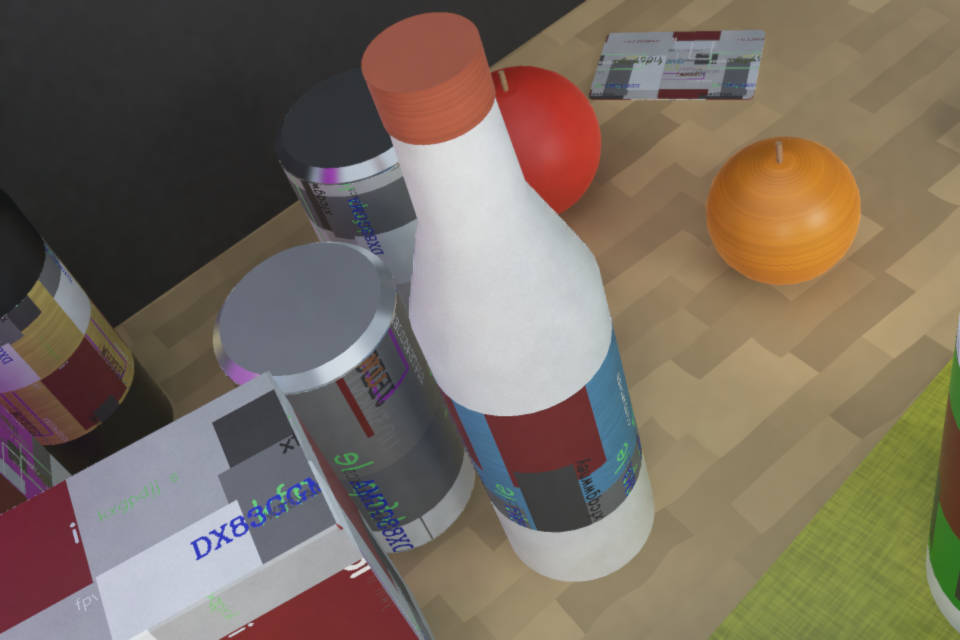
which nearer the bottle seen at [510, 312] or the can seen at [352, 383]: the bottle
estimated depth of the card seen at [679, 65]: 60.1 centimetres
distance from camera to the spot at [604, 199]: 55.4 centimetres
